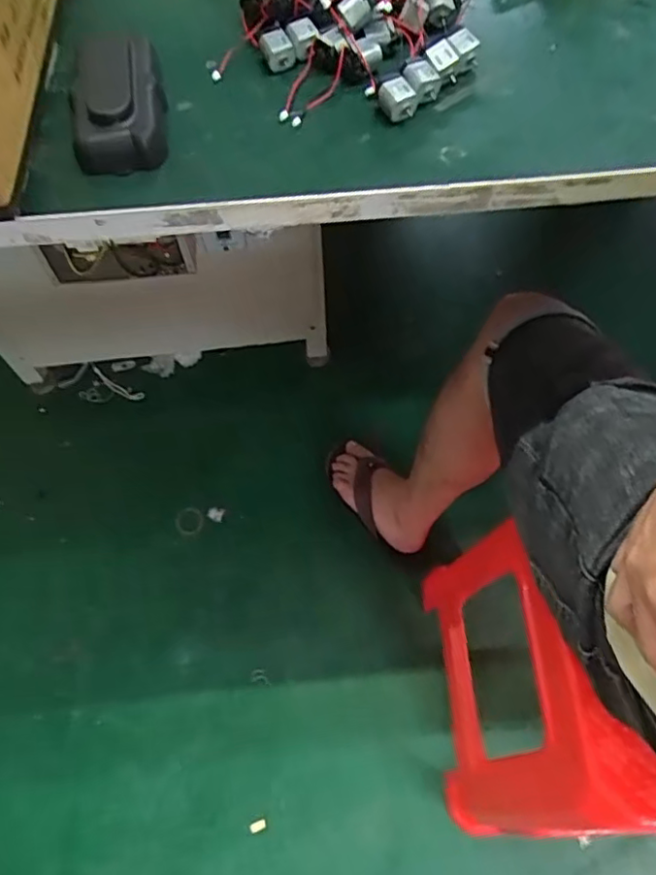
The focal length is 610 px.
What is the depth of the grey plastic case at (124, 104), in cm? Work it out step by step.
Edge pixels: (118, 33), (118, 175)
Real size ≈ 8.2 cm
Size in pixels = 175 - 33 = 142 px
Depth = focal length × real size / size in pixels = 610 × 8.2 / 142 = 35.2 cm
